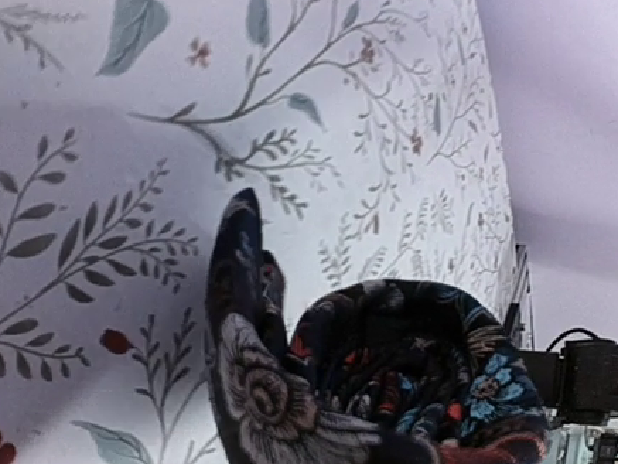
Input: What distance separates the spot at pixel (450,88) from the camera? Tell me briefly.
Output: About 36.3 cm from the camera.
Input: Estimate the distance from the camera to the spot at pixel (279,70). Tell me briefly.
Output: Around 18.3 cm.
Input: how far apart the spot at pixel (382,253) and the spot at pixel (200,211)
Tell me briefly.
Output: Just about 12.9 cm.
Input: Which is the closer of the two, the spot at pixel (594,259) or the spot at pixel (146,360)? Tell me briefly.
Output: I'd say the spot at pixel (146,360).
